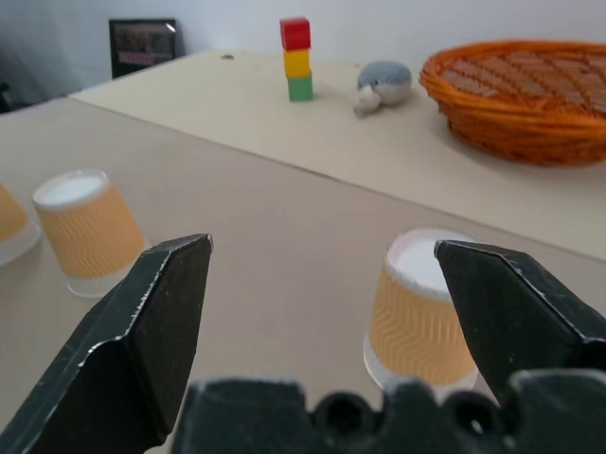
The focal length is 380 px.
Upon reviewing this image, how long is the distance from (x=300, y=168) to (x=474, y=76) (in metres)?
0.30

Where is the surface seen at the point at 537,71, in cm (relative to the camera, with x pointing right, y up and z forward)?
(33.1, 21.0, 51.2)

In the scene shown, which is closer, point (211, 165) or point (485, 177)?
point (485, 177)

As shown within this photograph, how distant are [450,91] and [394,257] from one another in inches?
11.42

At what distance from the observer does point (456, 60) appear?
0.51 m

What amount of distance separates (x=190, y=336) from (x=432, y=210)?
0.32 metres

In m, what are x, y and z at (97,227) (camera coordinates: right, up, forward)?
(-0.147, -0.003, 0.275)

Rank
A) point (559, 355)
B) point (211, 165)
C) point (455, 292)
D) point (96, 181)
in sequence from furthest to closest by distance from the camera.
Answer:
point (211, 165)
point (96, 181)
point (455, 292)
point (559, 355)

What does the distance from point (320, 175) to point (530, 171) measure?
225 mm

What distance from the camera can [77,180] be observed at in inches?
10.97

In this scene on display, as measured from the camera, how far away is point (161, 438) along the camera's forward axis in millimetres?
67

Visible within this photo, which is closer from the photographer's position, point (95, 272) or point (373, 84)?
point (95, 272)

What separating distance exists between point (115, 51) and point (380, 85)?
1.00m

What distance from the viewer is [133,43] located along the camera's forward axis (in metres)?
1.10

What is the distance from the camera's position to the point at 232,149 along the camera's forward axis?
0.49 metres

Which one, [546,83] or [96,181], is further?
[546,83]

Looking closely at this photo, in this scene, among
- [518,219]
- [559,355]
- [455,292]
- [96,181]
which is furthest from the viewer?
[518,219]

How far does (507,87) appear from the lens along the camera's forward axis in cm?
52.4

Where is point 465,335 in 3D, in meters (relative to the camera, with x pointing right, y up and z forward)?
(0.041, -0.027, 0.091)

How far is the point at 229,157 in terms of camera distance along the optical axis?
1.558ft

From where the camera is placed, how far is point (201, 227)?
0.36 metres

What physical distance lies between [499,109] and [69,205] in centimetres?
38.5

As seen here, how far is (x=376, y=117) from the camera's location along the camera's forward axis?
1.746ft
